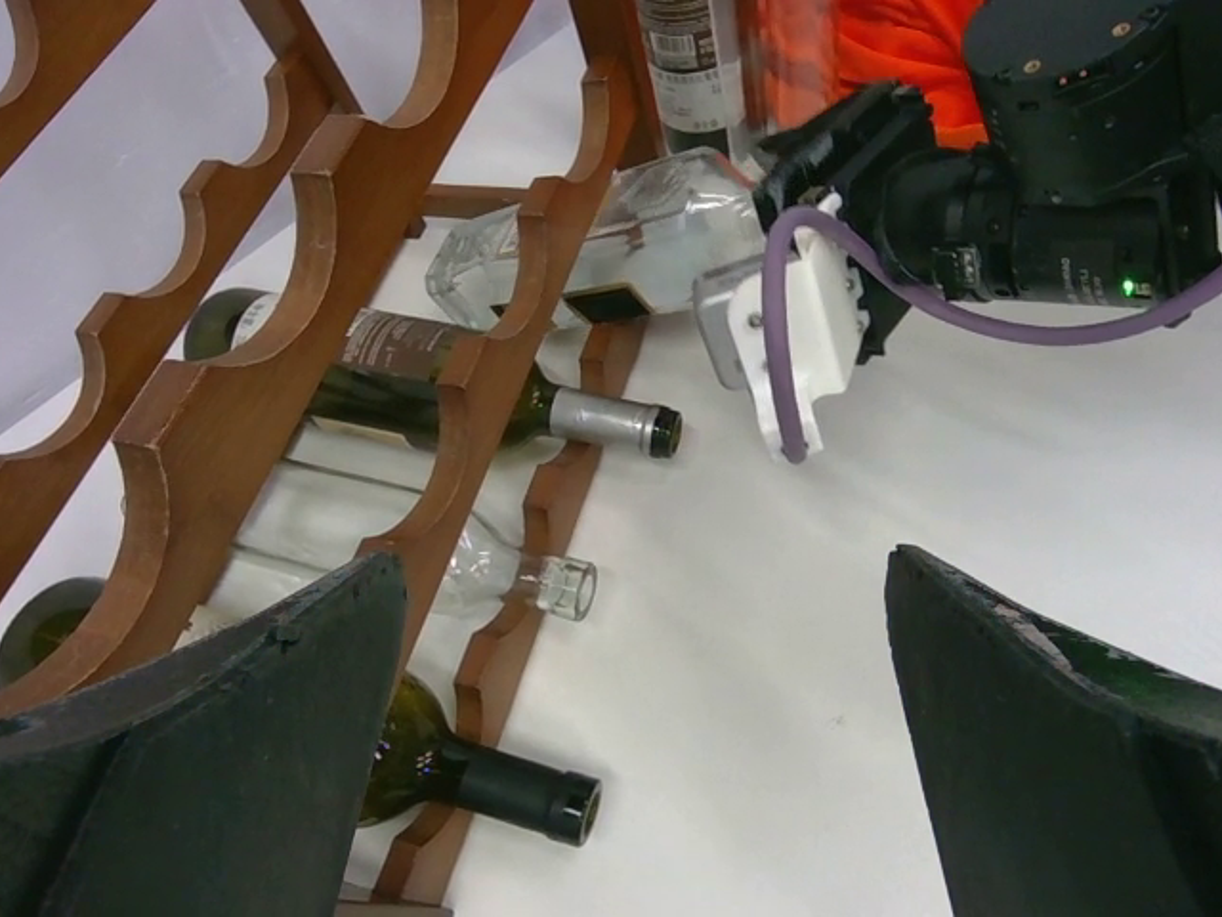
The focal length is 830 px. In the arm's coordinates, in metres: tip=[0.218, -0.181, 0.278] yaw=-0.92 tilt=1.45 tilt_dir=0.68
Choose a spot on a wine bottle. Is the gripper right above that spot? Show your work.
Wine bottle: at (379, 390)
Spot straight below the gripper: (772, 811)
Error right in the picture ≈ -0.187 m
Error up in the picture ≈ 0.207 m
Picture right, in the arm's axes = (cos(yaw), sin(yaw)) = (cos(-0.92), sin(-0.92)) = (0.606, -0.796)
Picture up, in the arm's axes = (-sin(yaw), cos(yaw)) = (0.796, 0.606)
Move = error right × picture right + error up × picture up = -0.187 × (0.606, -0.796) + 0.207 × (0.796, 0.606) = (0.051, 0.274) m
Target = tip + move = (0.218, -0.181) + (0.051, 0.274) = (0.269, 0.093) m
Distance to move = √(0.051² + 0.274²) = 0.279 m
Lined up (within 0.02 m)? 0.279 ≥ 0.02, so no
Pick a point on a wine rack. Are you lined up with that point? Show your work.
Wine rack: at (197, 419)
Spot straight below the gripper: (772, 811)
Error right in the picture ≈ -0.123 m
Error up in the picture ≈ 0.061 m
Picture right, in the arm's axes = (cos(yaw), sin(yaw)) = (cos(-0.92), sin(-0.92)) = (0.606, -0.796)
Picture up, in the arm's axes = (-sin(yaw), cos(yaw)) = (0.796, 0.606)
Move = error right × picture right + error up × picture up = -0.123 × (0.606, -0.796) + 0.061 × (0.796, 0.606) = (-0.026, 0.135) m
Target = tip + move = (0.218, -0.181) + (-0.026, 0.135) = (0.192, -0.046) m
Distance to move = √((-0.026)² + 0.135²) = 0.137 m
Lined up (within 0.02 m)? 0.137 ≥ 0.02, so no
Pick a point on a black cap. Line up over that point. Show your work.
Black cap: at (671, 421)
Spot straight below the gripper: (772, 811)
Error right in the picture ≈ -0.034 m
Error up in the picture ≈ 0.189 m
Picture right, in the arm's axes = (cos(yaw), sin(yaw)) = (cos(-0.92), sin(-0.92)) = (0.606, -0.796)
Picture up, in the arm's axes = (-sin(yaw), cos(yaw)) = (0.796, 0.606)
Move = error right × picture right + error up × picture up = -0.034 × (0.606, -0.796) + 0.189 × (0.796, 0.606) = (0.130, 0.142) m
Target = tip + move = (0.218, -0.181) + (0.130, 0.142) = (0.348, -0.039) m
Distance to move = √(0.130² + 0.142²) = 0.193 m
Lined up to begin with (within 0.02 m)? 0.193 ≥ 0.02, so no
